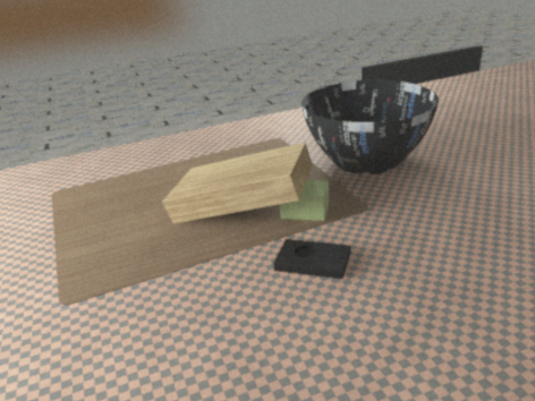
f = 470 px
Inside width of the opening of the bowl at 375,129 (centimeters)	23.5cm
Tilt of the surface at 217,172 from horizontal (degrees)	14 deg
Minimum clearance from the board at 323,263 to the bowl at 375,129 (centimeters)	20.2cm
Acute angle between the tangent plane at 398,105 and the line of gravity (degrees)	22 deg
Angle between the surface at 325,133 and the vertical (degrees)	16 deg
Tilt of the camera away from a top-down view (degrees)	61 deg
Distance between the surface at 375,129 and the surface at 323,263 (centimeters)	25.5cm
